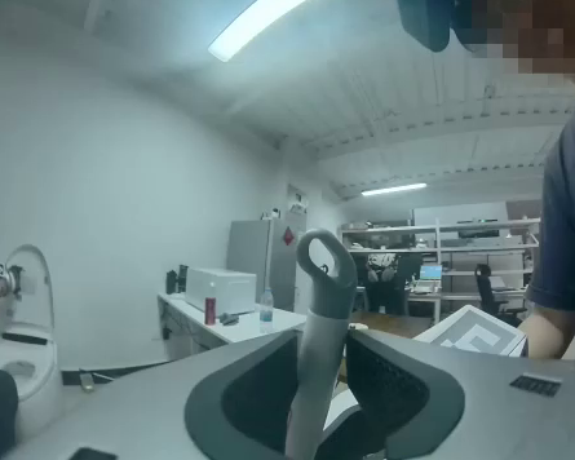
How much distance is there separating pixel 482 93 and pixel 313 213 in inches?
108.08

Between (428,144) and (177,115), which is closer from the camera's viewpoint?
(177,115)

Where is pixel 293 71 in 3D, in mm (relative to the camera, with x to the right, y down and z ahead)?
(12, -1394, 1442)

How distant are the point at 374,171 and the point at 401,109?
166.0 centimetres

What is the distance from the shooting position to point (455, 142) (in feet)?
6.75

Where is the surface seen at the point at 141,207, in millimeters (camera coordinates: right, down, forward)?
(-1207, -180, 1453)

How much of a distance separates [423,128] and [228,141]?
2.44 m

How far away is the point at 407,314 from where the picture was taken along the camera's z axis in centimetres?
178.4

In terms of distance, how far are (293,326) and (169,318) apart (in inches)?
47.41

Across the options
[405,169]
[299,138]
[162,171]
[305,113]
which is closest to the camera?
[162,171]

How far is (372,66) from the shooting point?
4.557 ft

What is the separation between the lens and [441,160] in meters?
2.58

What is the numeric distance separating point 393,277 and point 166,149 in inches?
100.08

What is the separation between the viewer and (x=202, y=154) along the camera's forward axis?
1.87m

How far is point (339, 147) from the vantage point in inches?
109.09

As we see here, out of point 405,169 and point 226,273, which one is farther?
point 405,169

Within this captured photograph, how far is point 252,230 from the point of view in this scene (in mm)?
1857

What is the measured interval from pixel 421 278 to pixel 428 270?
16.0cm

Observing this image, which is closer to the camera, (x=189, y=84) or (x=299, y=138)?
(x=189, y=84)

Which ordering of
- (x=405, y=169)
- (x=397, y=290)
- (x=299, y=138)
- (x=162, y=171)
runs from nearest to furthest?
(x=162, y=171)
(x=397, y=290)
(x=299, y=138)
(x=405, y=169)

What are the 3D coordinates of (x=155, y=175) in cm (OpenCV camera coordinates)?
(-115.1, -46.4, 153.9)

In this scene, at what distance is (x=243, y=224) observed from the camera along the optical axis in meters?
1.93

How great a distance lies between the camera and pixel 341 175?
3.79 meters
